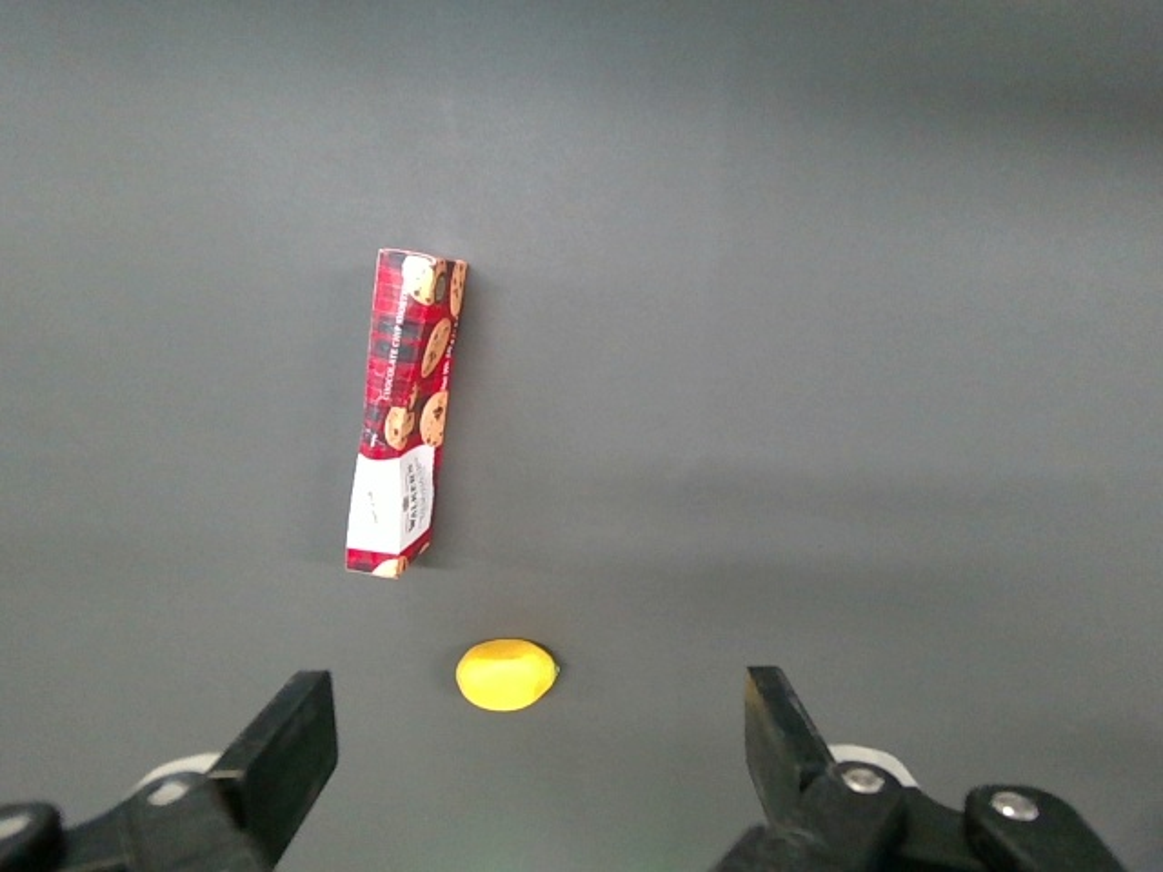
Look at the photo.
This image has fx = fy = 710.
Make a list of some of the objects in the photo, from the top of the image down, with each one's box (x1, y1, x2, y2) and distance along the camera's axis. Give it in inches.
1. red cookie box: [345, 249, 467, 578]; 18.4 in
2. yellow lemon: [456, 639, 560, 712]; 22.5 in

